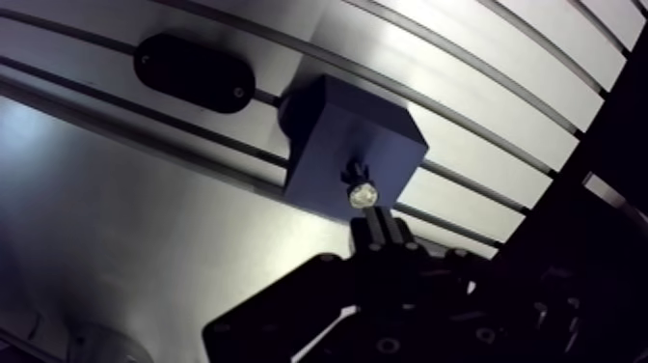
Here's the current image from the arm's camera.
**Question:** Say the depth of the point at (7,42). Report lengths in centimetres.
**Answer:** 25.5 centimetres

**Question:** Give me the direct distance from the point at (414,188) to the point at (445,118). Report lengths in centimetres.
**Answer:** 7.2 centimetres

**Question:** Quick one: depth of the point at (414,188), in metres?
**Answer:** 0.333 metres

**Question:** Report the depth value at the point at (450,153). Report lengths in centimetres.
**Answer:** 31.2 centimetres

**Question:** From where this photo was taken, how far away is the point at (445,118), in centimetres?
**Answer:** 29.9 centimetres

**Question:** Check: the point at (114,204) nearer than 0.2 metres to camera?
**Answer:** no

